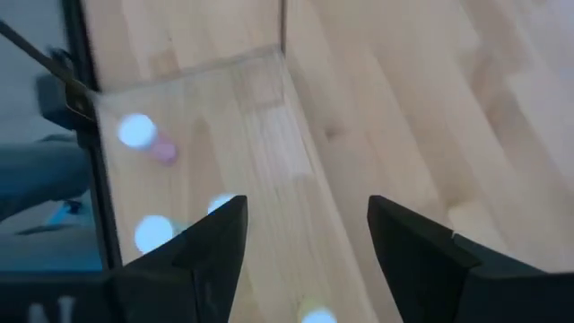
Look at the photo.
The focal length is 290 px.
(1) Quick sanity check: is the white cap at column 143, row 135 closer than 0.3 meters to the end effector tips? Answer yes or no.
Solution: Yes
